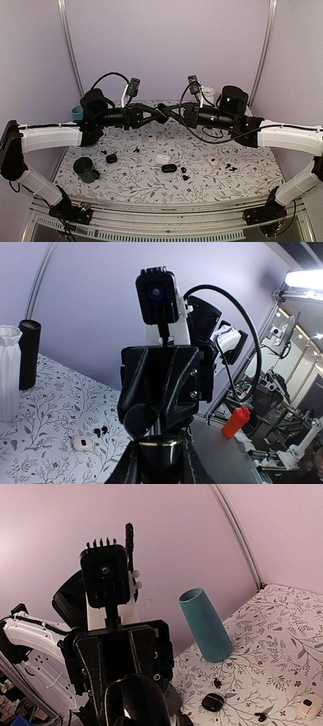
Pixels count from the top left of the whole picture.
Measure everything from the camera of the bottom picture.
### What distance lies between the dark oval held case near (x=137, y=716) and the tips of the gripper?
roughly 13 mm

